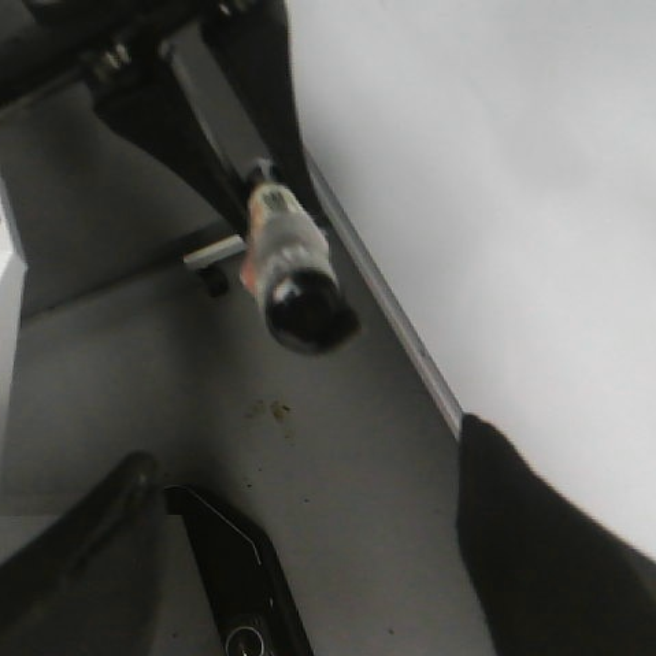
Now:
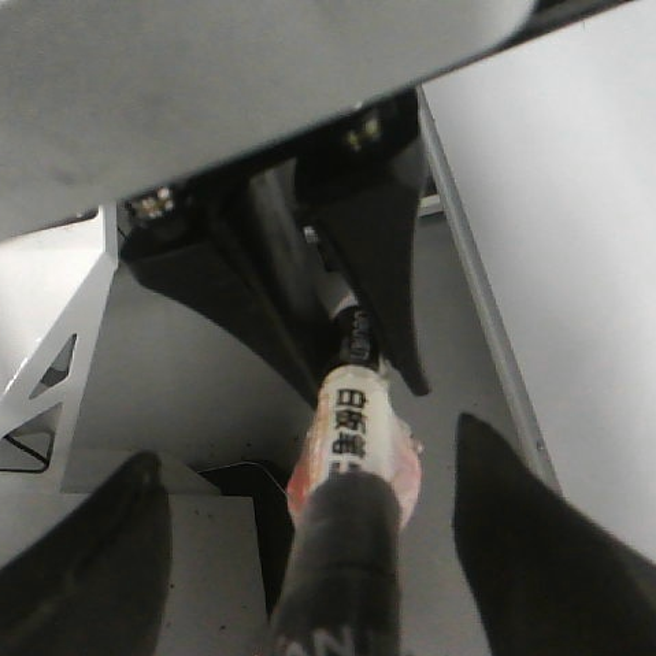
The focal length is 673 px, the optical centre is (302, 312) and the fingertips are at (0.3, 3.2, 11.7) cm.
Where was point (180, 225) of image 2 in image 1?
[136, 73]
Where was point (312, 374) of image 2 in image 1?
[241, 201]
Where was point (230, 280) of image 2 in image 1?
[175, 119]
